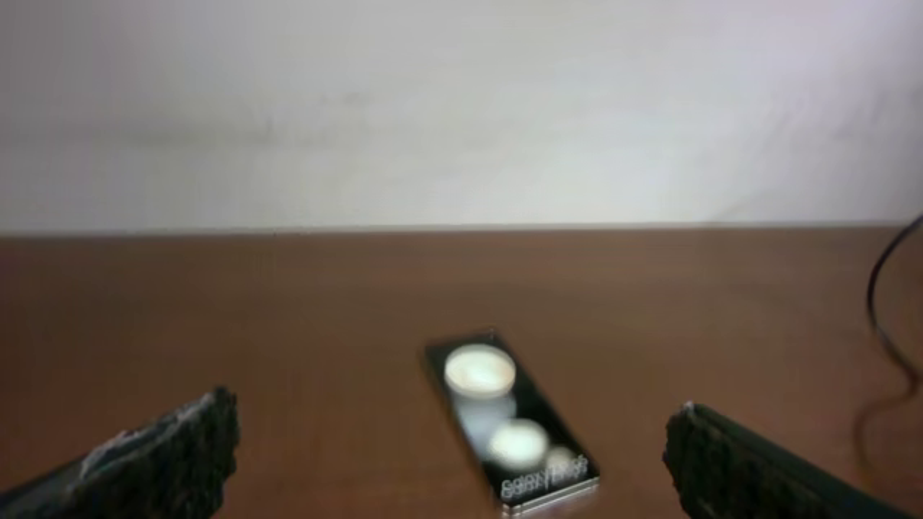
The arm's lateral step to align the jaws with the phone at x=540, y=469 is 50 mm to the right.
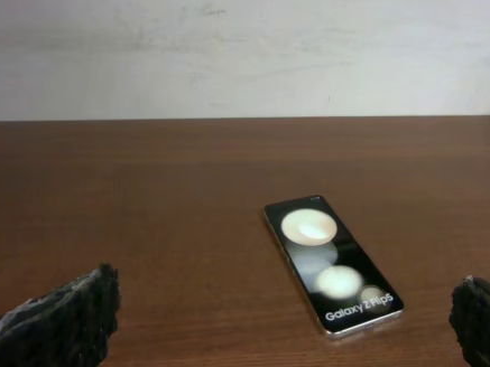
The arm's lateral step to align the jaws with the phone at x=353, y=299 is 50 mm to the right.
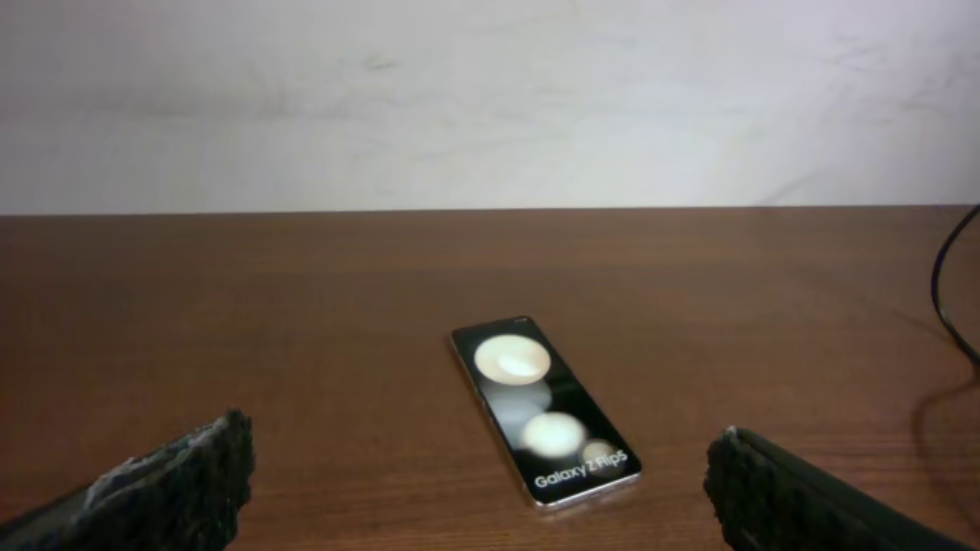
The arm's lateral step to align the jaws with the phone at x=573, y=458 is 50 mm to the right.
